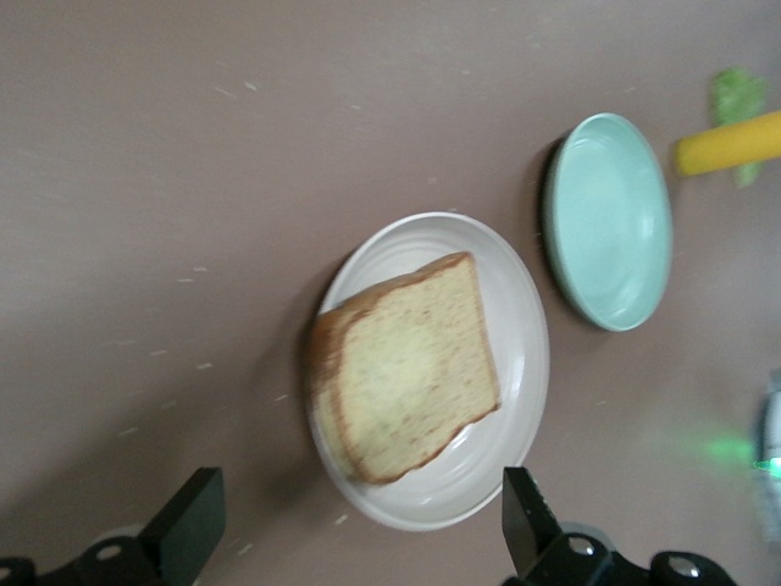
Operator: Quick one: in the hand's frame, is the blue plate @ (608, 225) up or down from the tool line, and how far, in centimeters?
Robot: For the arm to point straight at the blue plate @ (608, 225), its up/down shift in gripper coordinates is 10.7 centimeters up.
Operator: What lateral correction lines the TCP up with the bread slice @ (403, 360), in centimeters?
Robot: Roughly 1.5 centimeters to the right for the bread slice @ (403, 360).
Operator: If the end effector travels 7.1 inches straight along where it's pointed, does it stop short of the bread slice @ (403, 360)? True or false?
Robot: false
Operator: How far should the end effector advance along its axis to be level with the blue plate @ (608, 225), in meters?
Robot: 0.312 meters from the fingertips.
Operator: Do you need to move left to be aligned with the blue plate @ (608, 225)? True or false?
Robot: false
